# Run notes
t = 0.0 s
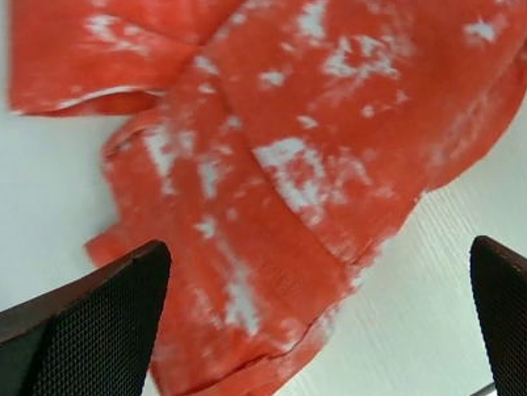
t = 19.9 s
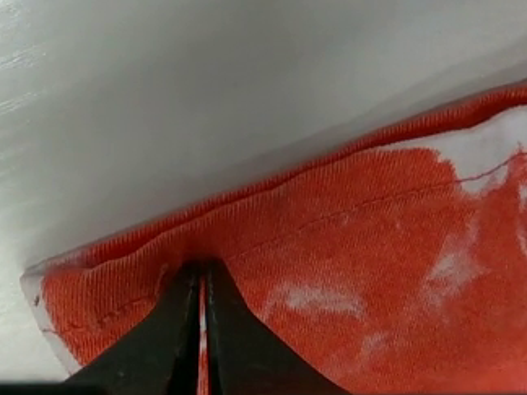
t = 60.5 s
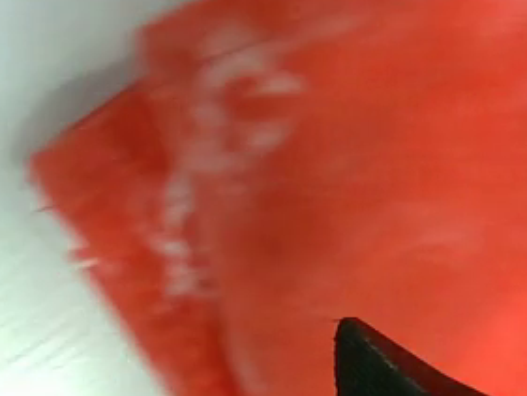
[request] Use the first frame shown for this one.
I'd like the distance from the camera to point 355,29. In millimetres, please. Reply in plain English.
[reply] Its depth is about 258 millimetres.
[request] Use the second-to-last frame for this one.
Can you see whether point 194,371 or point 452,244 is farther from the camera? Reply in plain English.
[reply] point 452,244
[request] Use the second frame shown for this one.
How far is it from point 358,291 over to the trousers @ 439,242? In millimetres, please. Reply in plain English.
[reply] That's roughly 24 millimetres.
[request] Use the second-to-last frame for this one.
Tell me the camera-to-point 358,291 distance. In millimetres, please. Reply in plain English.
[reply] Somewhere near 161 millimetres.
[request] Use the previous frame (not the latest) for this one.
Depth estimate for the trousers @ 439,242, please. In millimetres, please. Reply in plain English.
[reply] Its depth is about 163 millimetres.
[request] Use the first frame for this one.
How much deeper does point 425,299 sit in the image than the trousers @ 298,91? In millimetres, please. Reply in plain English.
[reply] Roughly 90 millimetres.
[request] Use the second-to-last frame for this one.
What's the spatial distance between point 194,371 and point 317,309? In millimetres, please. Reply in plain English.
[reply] It's about 79 millimetres.
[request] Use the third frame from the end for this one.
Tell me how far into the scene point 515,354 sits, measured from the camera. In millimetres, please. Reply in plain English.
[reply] Close to 108 millimetres.
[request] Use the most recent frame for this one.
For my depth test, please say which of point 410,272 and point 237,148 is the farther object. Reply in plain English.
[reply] Point 410,272 is deeper.
